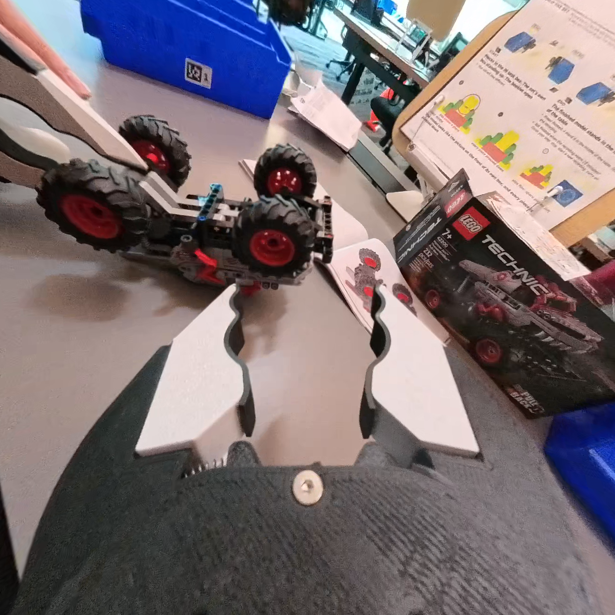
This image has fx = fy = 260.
What is the Euclidean distance between the board seen at 532,116 and the grey table seen at 83,332?
approximately 59.7 centimeters
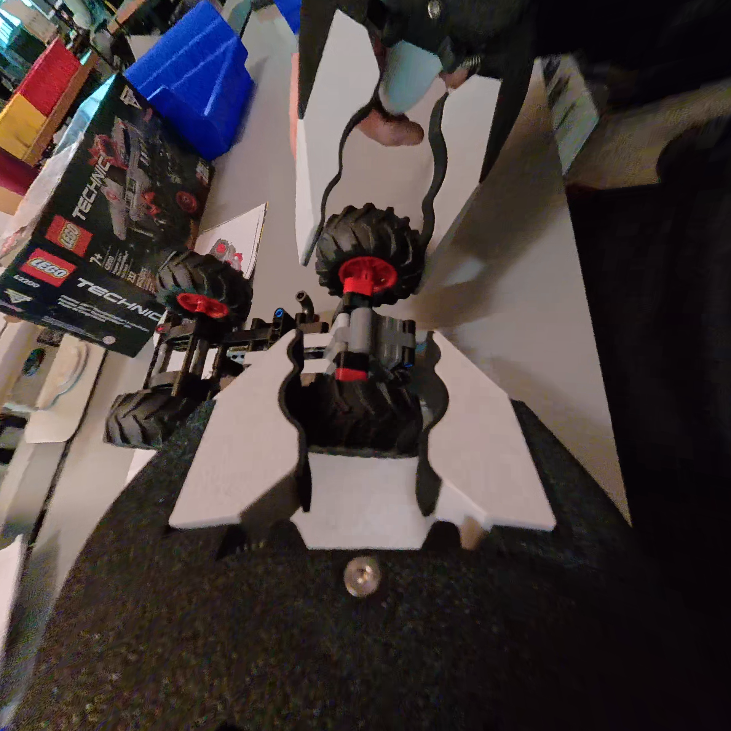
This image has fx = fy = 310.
What is the Euclidean distance between the dark box seen at 107,221 and the desk seen at 253,177?
approximately 18.6 centimeters
